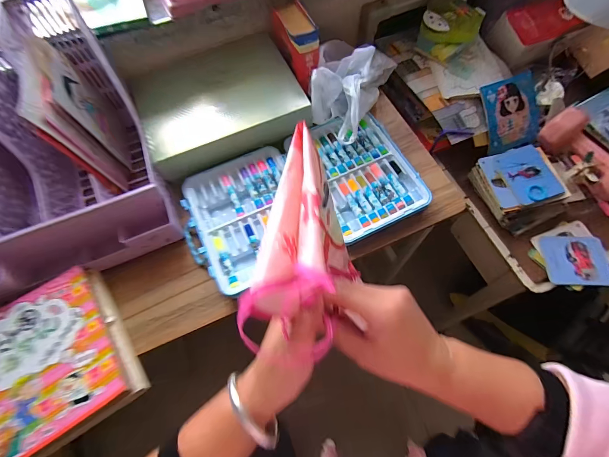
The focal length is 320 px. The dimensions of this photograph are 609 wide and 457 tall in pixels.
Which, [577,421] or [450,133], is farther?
[450,133]

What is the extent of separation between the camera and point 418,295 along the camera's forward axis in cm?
117.5

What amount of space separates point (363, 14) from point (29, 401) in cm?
92.3

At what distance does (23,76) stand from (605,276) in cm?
103.3

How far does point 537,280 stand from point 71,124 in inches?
34.22

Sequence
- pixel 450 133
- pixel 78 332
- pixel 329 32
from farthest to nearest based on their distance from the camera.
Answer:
pixel 329 32 → pixel 450 133 → pixel 78 332

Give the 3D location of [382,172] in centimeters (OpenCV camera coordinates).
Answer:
(14.2, -10.2, 58.8)

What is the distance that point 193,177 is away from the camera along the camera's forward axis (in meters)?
0.609

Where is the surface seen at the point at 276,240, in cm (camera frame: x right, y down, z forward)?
(-2.2, 1.0, 25.6)

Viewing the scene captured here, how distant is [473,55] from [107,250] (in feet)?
2.915

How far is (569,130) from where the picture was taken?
0.708m

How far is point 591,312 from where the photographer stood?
1003mm

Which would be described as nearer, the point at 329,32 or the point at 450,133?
the point at 450,133

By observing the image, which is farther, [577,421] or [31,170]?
[31,170]

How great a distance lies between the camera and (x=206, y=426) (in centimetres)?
27.2

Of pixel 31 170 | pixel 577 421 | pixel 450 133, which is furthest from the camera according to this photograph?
pixel 450 133

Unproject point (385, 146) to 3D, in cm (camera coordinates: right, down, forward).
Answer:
(15.3, -15.6, 61.4)

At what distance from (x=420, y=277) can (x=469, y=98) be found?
2.177 ft

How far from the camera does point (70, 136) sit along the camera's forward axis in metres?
0.485

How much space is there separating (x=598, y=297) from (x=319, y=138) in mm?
1028

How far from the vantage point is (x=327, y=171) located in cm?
59.6

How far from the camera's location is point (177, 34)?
592 mm

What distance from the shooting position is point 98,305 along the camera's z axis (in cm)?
49.0
